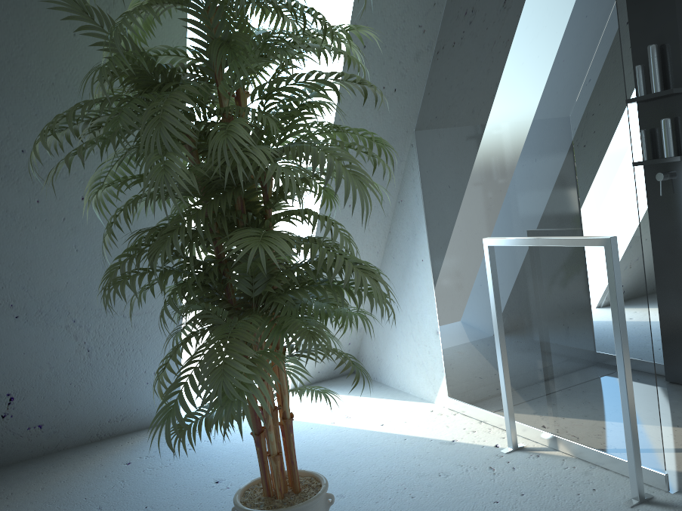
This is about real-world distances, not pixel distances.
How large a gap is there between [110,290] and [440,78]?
182 centimetres

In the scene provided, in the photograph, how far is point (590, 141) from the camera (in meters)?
2.25

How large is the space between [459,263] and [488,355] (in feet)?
1.40

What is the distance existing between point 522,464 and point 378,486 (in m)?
0.56

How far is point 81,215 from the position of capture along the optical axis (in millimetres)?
2679

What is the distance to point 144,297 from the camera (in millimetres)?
2034

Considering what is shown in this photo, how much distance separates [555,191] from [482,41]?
0.69 m

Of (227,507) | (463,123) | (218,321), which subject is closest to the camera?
(218,321)

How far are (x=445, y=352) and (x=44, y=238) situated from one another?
1.87 m

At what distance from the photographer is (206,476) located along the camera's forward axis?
286cm

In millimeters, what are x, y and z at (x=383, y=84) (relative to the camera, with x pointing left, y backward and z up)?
(-186, -2940, 755)

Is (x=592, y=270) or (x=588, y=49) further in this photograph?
(x=592, y=270)

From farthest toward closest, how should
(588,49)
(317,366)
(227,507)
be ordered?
(317,366)
(227,507)
(588,49)

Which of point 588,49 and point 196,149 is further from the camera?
point 588,49

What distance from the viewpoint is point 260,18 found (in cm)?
204

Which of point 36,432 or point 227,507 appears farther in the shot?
point 36,432

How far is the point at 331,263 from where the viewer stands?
64.1 inches

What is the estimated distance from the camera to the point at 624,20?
3.22 metres

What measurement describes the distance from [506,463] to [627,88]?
1909 mm

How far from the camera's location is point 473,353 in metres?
3.05

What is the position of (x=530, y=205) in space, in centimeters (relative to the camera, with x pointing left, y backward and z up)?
(-72, -256, 19)

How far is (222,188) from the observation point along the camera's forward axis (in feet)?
6.04

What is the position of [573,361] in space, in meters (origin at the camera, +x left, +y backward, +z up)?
(-0.86, -2.49, -0.39)
